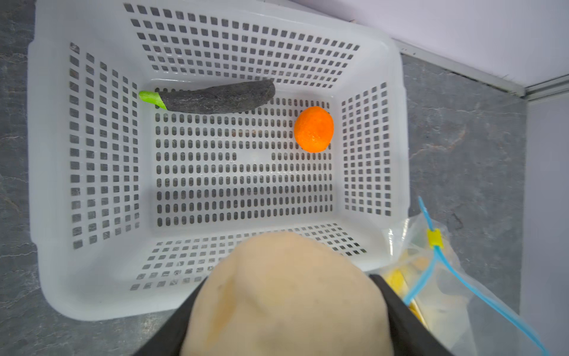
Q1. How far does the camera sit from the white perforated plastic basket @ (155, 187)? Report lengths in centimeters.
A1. ~25.9 cm

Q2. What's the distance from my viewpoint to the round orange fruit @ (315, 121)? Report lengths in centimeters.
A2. ~27.3 cm

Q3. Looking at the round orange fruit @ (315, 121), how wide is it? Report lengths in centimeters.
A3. ~5.5 cm

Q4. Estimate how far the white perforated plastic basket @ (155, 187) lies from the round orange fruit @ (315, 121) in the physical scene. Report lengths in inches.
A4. ~8.9 in

